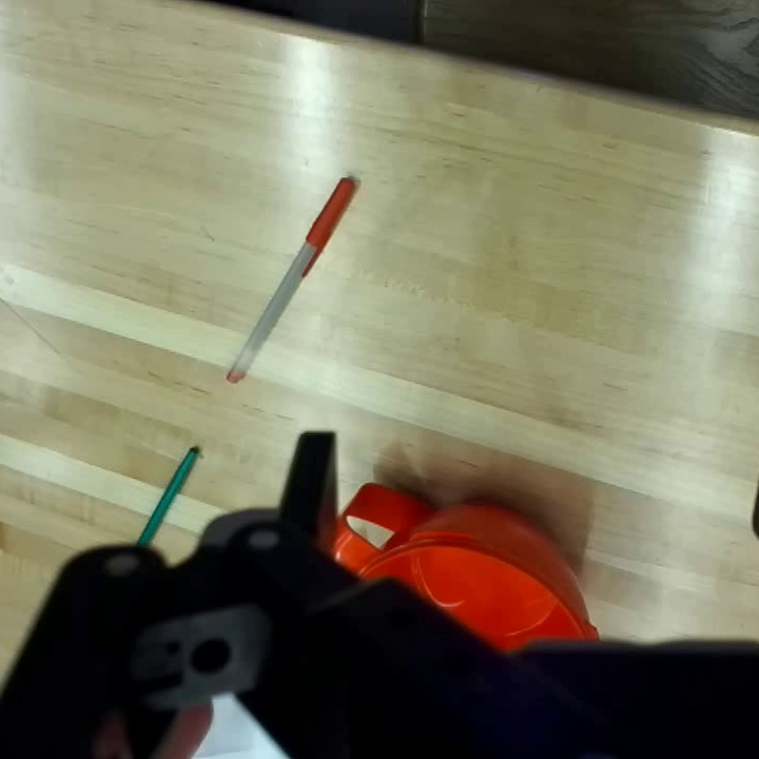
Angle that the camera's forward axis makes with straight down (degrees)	28
